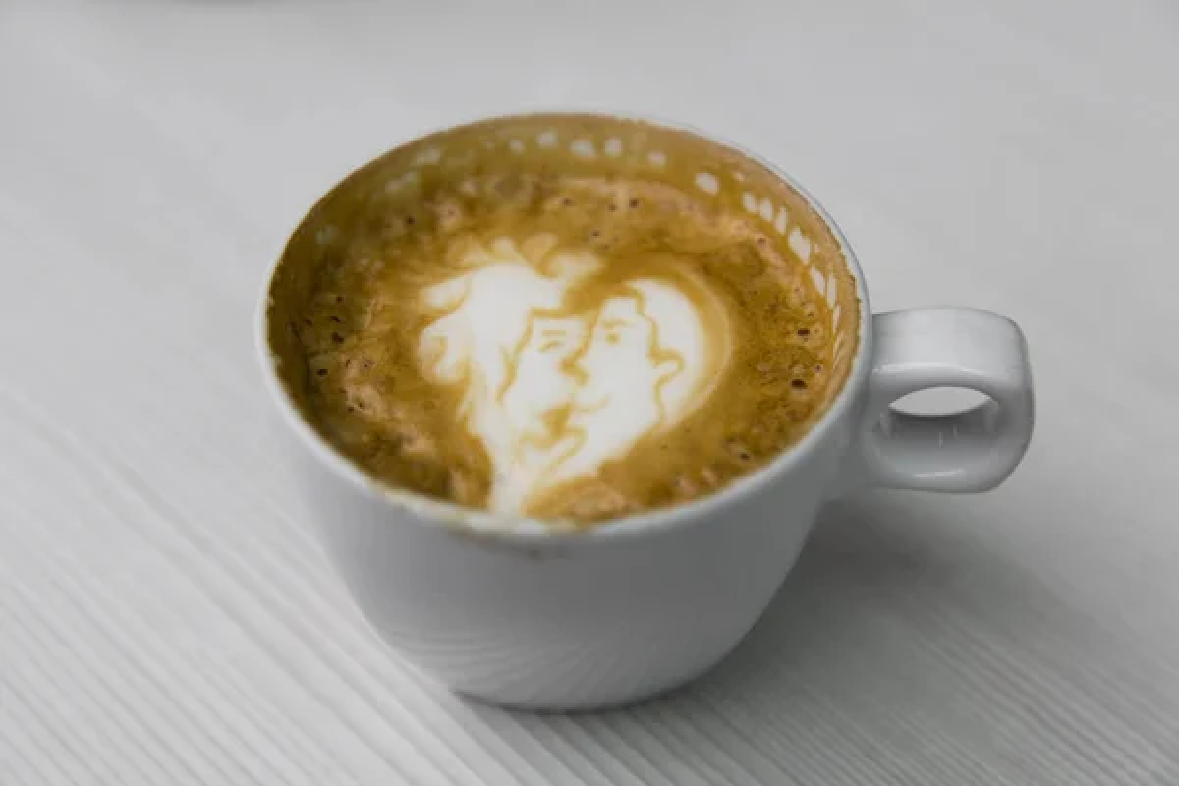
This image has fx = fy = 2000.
Q: how much behind the white ceramic cup seen at (665, 555) is the coffee seen at (562, 317)
Tell me briefly.
A: Estimated 1.8 inches.
Q: Where along the depth axis is the surface at (252, 594), counting from the camera? Tell me briefly.
A: Approximately 13.7 inches.
Q: Which one is less deep in the scene, the cup handle seen at (944, 435) or the cup rim seen at (549, 527)? Answer in a sentence.
A: It's the cup rim.
Q: How far is the cup rim seen at (549, 527) from the coffee seen at (562, 317)? Tell me briefly.
A: roughly 2.4 inches
Q: Tell me how far into the scene the surface at (34, 380) sits, measured from the camera. Answer in a sentence.
A: I'd estimate 15.2 inches.
